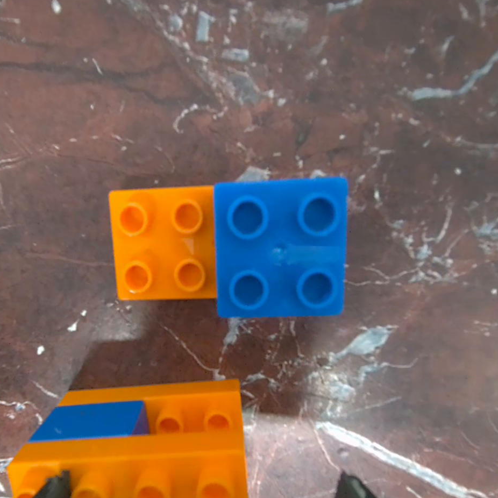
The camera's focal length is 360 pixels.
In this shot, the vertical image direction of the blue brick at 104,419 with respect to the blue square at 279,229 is down.
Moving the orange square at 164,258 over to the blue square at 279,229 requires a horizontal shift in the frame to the right.
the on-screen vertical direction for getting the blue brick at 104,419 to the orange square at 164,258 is up
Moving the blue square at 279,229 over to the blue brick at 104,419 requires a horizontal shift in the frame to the left.
